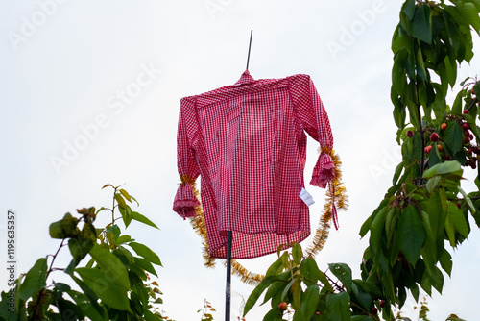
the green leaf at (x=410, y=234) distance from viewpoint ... 2.22 m
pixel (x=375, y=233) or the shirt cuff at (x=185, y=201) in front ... pixel (x=375, y=233)
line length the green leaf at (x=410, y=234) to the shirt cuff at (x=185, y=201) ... 1.17 m
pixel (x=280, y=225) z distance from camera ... 3.14 m
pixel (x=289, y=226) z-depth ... 3.16 m
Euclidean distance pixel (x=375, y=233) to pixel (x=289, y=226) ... 0.89 m
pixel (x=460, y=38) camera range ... 2.48 m
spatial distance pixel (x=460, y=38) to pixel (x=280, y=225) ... 0.92 m
